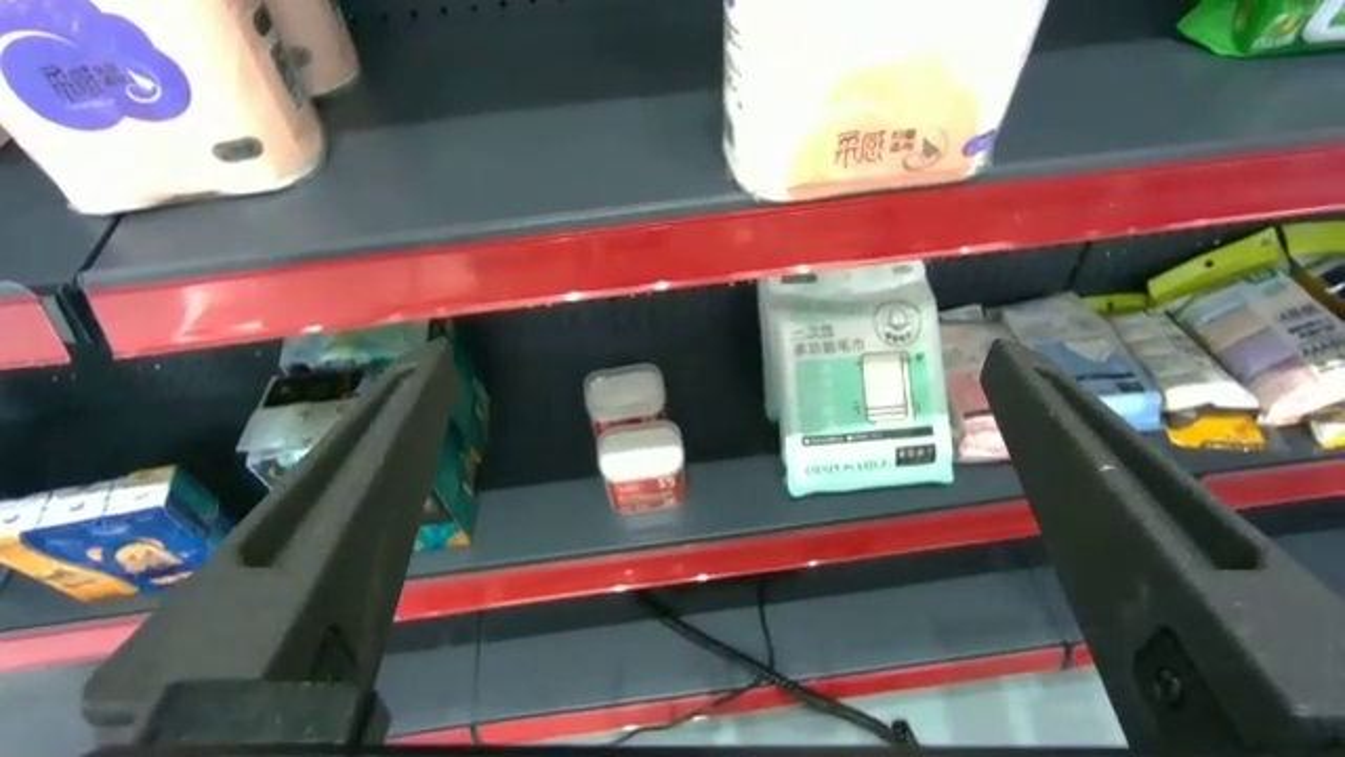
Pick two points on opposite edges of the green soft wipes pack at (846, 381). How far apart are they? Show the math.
Actual size ≈ 17.6 cm
Edges: (773, 390), (942, 371)
Apparent size = √((942 − 773)² + (390 − 371)²) = 170 px
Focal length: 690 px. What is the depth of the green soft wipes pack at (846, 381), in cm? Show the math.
Depth = focal length × actual size / apparent size = 690 × 17.6 / 170 = 71.4 cm
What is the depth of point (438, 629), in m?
0.96
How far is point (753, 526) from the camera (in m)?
0.68
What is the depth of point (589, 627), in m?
0.96
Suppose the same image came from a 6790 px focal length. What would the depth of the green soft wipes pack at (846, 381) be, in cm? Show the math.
Depth = focal length × actual size / apparent size = 6790 × 17.6 / 170 = 703.0 cm
